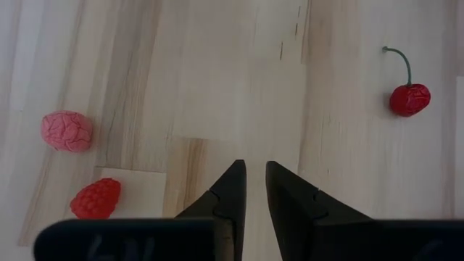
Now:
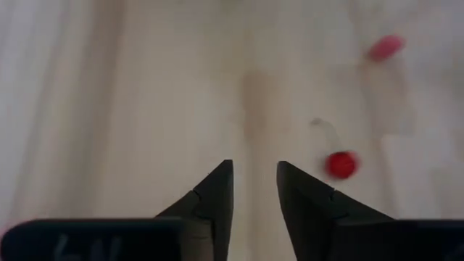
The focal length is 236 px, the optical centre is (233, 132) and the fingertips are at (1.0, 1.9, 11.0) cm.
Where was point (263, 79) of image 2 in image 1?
out of view
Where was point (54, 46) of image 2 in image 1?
out of view
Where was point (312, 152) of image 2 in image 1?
[377, 85]
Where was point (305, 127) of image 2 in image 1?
[372, 55]
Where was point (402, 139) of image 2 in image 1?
out of view
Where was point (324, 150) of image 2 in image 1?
[391, 83]
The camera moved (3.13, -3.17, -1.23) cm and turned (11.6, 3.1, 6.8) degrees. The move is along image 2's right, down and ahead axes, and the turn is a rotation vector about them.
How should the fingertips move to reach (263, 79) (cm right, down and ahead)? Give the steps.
Match in image 1: out of view, so can't triangulate
Depth by eye ≈ 22.6 cm
Right of the camera = (x − centre x) × depth / focal length = (263 − 233) × 22.6 / 236 = 2.9 cm
Down from the camera = (y − centre y) × depth / focal length = (79 − 132) × 22.6 / 236 = -5.1 cm
From the fingertips = (right, down, depth) − fingertips = (2.9, -5.1, 22.6) − (1.0, 1.9, 11.0) = (1.9, -7.0, 11.6) cm
Between the fingers? no
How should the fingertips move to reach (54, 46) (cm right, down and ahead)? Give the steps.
Match in image 1: out of view, so can't triangulate
Depth by eye ≈ 19.7 cm
Right of the camera ≈ -15.2 cm
Down from the camera ≈ -7.3 cm
From the fingertips = (right, down, depth) − fingertips = (-15.2, -7.3, 19.7) − (1.0, 1.9, 11.0) = (-16.2, -9.2, 8.7) cm
Between the fingers? no
